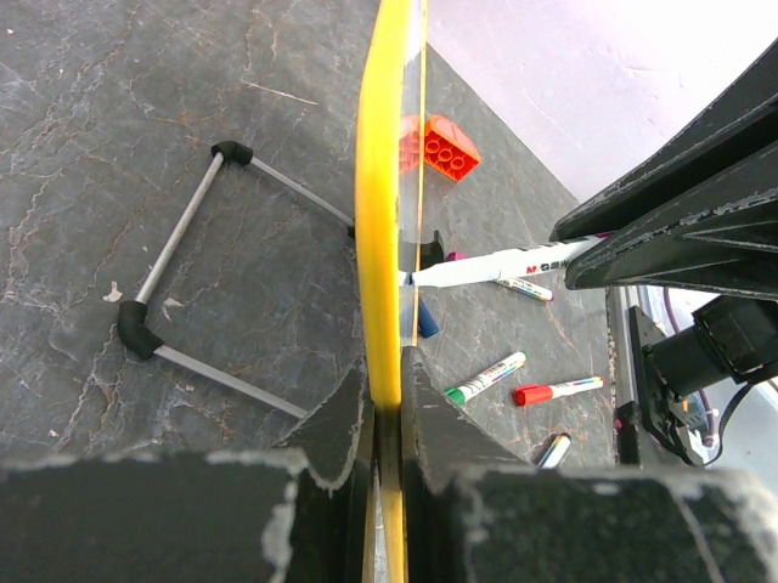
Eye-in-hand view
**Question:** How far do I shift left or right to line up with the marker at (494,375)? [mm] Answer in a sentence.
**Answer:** The arm's lateral step to align the jaws with the marker at (494,375) is 70 mm to the right.

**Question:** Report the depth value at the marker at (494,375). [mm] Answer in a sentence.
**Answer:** The marker at (494,375) appears at a camera distance of 367 mm.

